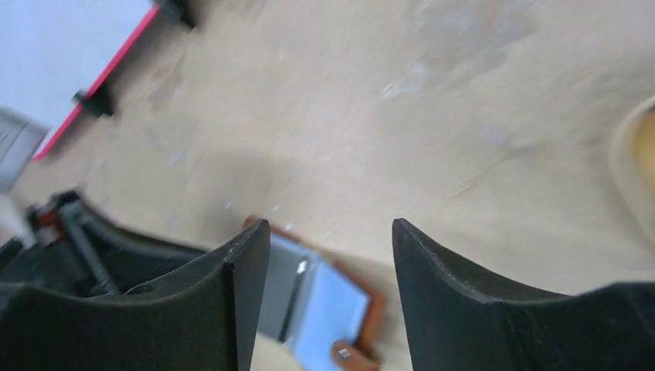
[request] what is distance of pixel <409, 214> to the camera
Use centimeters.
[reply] The camera is 26.5 cm from pixel <409, 214>.
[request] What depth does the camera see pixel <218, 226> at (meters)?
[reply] 0.339 m or so.
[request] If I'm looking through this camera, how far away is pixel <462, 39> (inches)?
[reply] The depth is 9.7 in.
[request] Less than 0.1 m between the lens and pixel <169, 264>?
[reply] No
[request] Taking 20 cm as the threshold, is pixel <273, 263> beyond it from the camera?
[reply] Yes
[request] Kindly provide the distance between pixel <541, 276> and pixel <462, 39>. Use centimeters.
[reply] Just about 17.9 cm.
